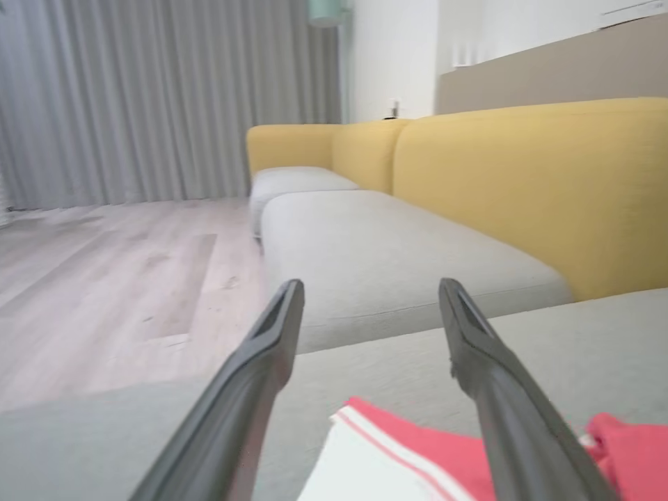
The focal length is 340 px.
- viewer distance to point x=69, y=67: 297cm
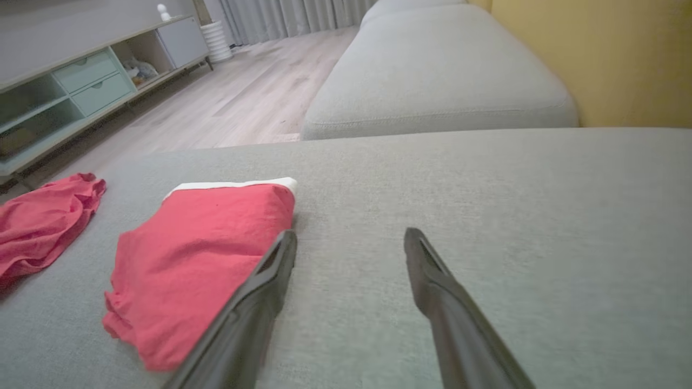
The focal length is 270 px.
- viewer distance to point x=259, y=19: 324cm
